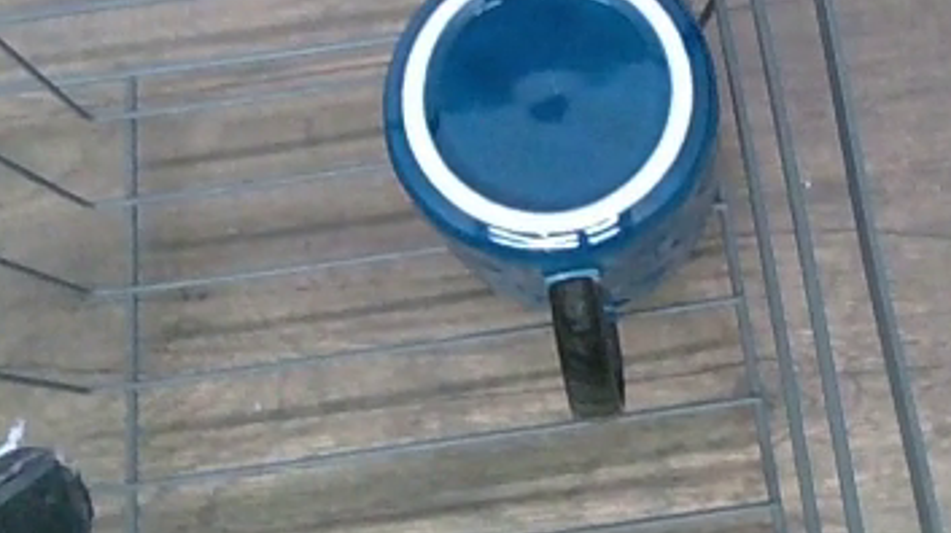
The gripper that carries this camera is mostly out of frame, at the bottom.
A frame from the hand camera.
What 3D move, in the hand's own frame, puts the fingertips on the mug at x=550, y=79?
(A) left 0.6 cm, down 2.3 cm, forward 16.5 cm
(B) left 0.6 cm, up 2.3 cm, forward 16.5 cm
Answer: (A) left 0.6 cm, down 2.3 cm, forward 16.5 cm
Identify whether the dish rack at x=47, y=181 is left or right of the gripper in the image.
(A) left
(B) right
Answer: (A) left
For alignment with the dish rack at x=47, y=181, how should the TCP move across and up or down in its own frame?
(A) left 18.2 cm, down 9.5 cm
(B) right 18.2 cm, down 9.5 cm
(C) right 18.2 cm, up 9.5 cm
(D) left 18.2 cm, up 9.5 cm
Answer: (A) left 18.2 cm, down 9.5 cm
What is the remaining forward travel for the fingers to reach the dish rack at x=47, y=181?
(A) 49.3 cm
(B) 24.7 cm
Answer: (B) 24.7 cm
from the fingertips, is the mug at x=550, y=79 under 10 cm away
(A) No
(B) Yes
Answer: (A) No
